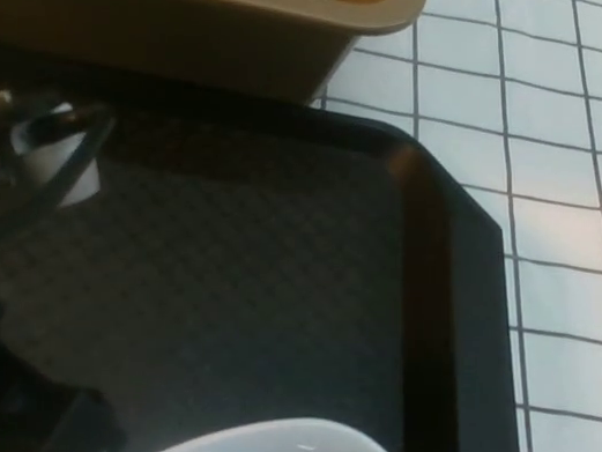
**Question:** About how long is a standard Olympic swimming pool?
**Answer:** 50 metres

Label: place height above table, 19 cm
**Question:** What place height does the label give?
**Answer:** The label gives a place height of 19 cm above the table.

**Question:** closer to camera: the surface at column 511, row 20 or the surface at column 127, row 327?
**Answer:** surface at column 127, row 327

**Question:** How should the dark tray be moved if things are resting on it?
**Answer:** Keep it level and move slowly.

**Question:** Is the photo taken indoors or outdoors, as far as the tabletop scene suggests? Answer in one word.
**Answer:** Indoors

**Question:** Say whether the tray located at column 429, row 258 is located less than 90 centimetres from the camera that shot this.
**Answer:** Yes.

**Question:** is the surface at column 270, row 388 more distant from the lens than the surface at column 496, row 169
**Answer:** No.

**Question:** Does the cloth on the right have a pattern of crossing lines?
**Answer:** Yes, dark crossing lines.

